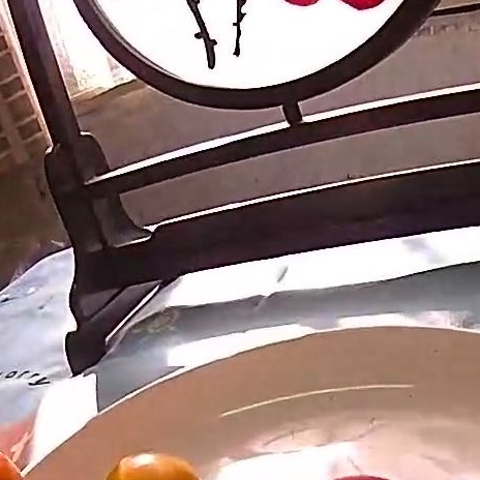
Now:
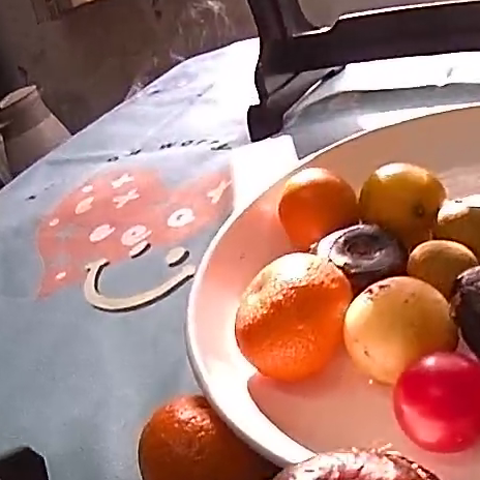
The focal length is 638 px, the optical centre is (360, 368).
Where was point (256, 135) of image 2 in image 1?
[75, 366]
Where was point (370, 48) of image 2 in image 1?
[195, 256]
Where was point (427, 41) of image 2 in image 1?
[255, 244]
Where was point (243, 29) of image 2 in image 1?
hidden
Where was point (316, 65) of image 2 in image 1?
[140, 279]
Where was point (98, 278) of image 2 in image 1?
out of view
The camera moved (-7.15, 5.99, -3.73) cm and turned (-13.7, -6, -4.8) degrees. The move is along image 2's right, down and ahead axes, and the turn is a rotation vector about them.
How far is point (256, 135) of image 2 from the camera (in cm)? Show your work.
In image 1: (75, 366)
Lens distortion: too large to triangulate
Depth ≈ 45.4 cm
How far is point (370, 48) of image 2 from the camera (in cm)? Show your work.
In image 1: (195, 256)
Lens distortion: too large to triangulate
Depth ≈ 44.6 cm
